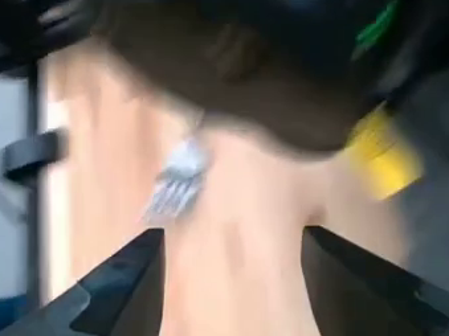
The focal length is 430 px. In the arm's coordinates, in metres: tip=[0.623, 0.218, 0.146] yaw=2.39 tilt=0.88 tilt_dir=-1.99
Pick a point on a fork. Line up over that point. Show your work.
Fork: at (175, 184)
Where the gripper would land: (313, 321)
Offset right in the image: about -0.076 m
Offset up in the image: about 0.088 m
Image right, in the arm's axes = (cos(yaw), sin(yaw)) = (cos(2.39), sin(2.39)) = (-0.731, 0.683)
Image up, in the arm's axes = (-sin(yaw), cos(yaw)) = (-0.683, -0.731)
Move = offset right * image right + offset up * image up = -0.076 * (-0.731, 0.683) + 0.088 * (-0.683, -0.731) = (-0.005, -0.116) m
Goal = tip + move = (0.623, 0.218) + (-0.005, -0.116) = (0.618, 0.102) m
Length of the move = sqrt((-0.005)^2 + (-0.116)^2) = 0.116 m
Lined up to begin with (within 0.02 m)? 0.116 >= 0.02, so no
